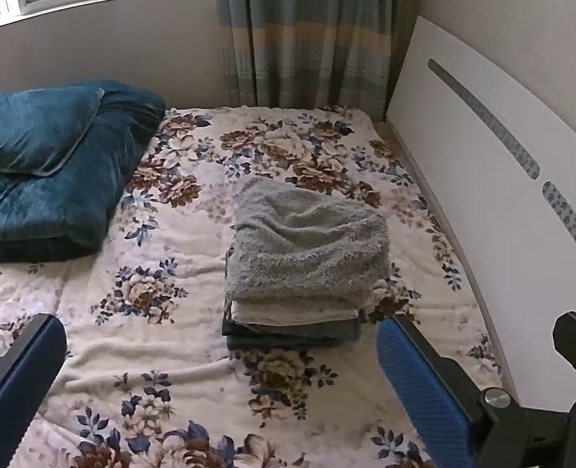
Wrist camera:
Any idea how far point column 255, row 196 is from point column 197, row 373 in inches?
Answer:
Approximately 13.9 inches.
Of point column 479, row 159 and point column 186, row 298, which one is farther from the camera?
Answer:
Point column 479, row 159 is deeper.
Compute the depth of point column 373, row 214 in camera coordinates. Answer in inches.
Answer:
About 26.5 inches.
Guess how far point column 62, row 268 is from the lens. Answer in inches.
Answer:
Roughly 31.7 inches.
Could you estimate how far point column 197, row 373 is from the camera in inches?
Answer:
About 26.3 inches from the camera.
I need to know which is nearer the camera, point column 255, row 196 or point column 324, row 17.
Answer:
point column 255, row 196
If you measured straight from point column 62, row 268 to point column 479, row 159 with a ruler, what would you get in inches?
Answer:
Best guess: 46.9 inches.
